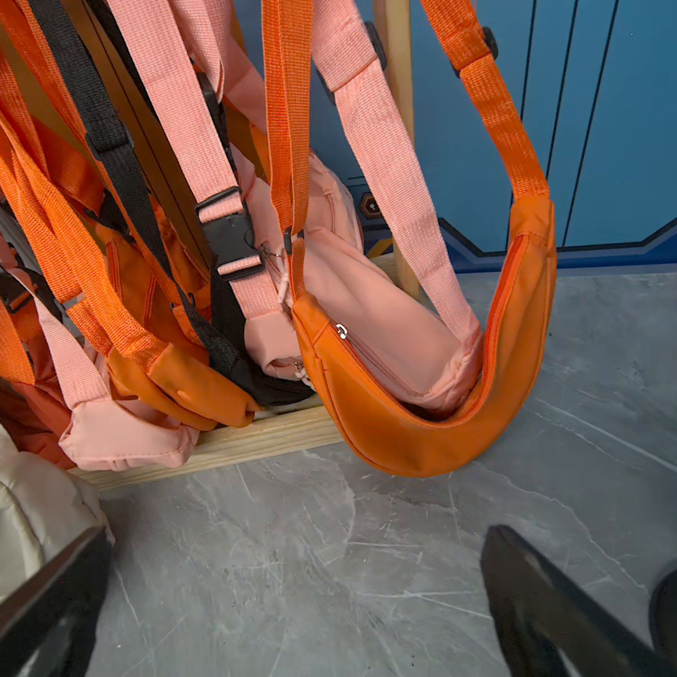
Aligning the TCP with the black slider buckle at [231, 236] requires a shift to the left.
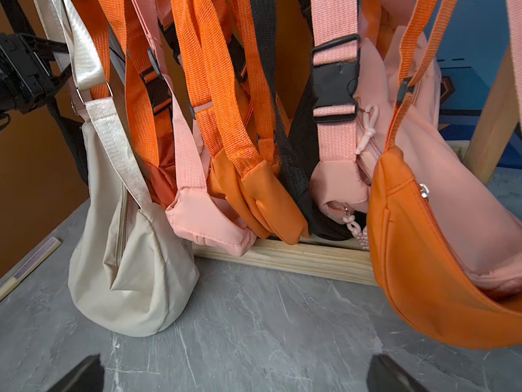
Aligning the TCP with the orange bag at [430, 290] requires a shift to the right.
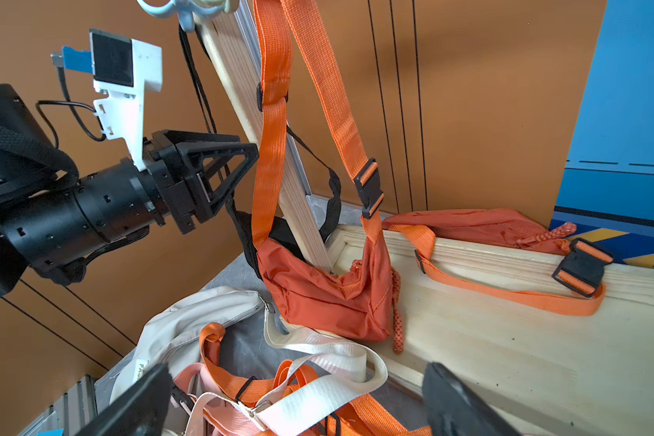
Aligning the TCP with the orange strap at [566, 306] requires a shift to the right.
